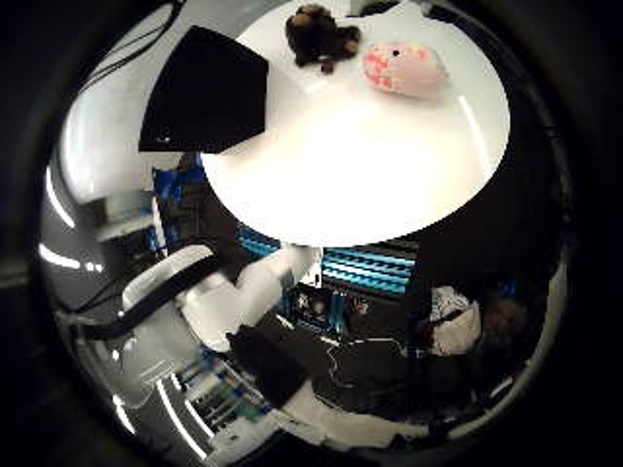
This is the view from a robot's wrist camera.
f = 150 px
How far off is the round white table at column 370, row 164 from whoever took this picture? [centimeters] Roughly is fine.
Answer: 24 cm
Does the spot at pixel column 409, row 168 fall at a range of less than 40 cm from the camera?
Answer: yep
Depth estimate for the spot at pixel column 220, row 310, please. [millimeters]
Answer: 175 mm
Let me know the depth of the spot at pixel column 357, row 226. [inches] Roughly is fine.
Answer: 11 in
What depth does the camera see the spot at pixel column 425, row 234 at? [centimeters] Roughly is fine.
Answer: 78 cm
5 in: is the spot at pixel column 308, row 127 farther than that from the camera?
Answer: yep
